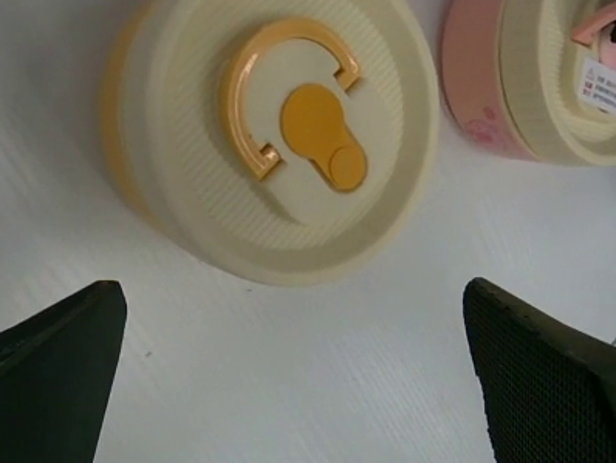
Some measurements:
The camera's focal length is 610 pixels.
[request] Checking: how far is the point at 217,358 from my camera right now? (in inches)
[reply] 10.7 inches
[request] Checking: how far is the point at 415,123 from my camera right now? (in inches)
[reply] 9.1 inches
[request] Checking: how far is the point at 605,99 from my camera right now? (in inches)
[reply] 11.6 inches
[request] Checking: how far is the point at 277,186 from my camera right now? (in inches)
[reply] 7.9 inches
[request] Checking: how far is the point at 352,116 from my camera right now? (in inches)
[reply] 8.4 inches
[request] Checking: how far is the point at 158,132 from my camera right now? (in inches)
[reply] 7.0 inches
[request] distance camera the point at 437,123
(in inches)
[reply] 9.1 inches
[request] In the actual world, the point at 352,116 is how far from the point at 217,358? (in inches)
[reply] 5.0 inches
